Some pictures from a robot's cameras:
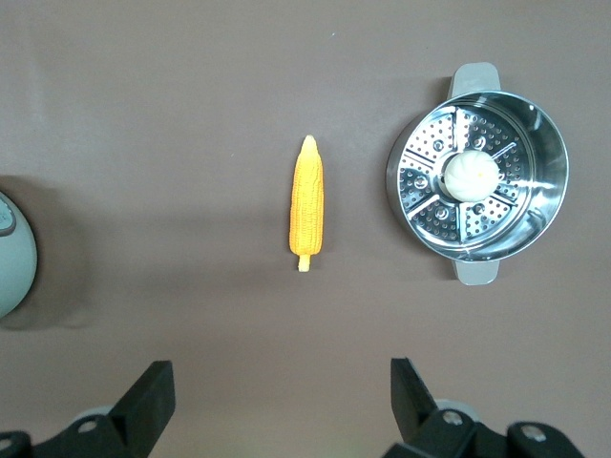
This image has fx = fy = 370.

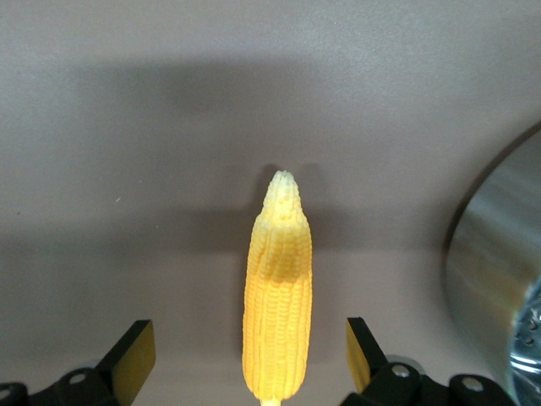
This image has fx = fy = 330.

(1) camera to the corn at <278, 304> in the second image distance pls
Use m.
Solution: I'd estimate 0.211 m.
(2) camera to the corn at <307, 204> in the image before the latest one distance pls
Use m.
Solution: The corn at <307, 204> in the image before the latest one sits about 0.546 m away.
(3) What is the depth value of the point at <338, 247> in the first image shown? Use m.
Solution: Around 0.601 m.
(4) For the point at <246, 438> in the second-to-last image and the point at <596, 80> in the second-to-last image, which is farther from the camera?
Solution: The point at <246, 438> in the second-to-last image.
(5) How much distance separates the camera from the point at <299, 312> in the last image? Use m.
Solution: I'd estimate 0.218 m.
